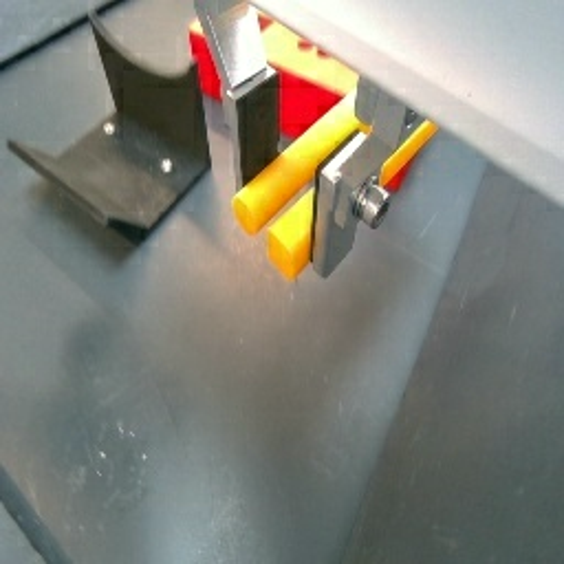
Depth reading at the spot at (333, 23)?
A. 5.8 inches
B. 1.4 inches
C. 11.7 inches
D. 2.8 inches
D.
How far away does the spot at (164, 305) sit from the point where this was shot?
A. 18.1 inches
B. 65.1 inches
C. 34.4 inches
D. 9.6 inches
D.
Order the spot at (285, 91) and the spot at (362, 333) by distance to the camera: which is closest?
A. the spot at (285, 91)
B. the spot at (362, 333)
B.
